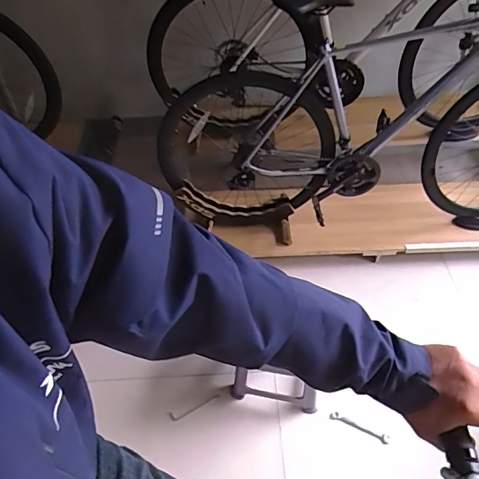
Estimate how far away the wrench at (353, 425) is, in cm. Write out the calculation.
Edges: (329, 414), (388, 441)
Physical size across the view ≈ 21.0 cm
Size in pixels = √((388 − 329)² + (441 − 414)²) = 65 px
Focal length ≈ 440 px
Distance = focal length × physical size / size in pixels = 440 × 21.0 / 65 = 142.2 cm
